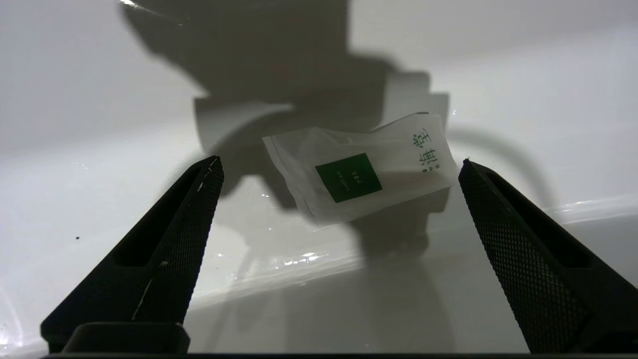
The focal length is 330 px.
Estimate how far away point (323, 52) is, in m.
0.164
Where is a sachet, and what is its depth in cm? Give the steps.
Pixel: (361, 172)
Edges: (286, 183), (449, 147)
Apparent size = sqrt((449 - 286)**2 + (183 - 147)**2) = 167 px
Physical size ~ 8.9 cm
Depth = focal length * physical size / apparent size = 330 * 8.9 / 167 = 17.6 cm
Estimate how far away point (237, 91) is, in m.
0.168
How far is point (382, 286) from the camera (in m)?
0.206
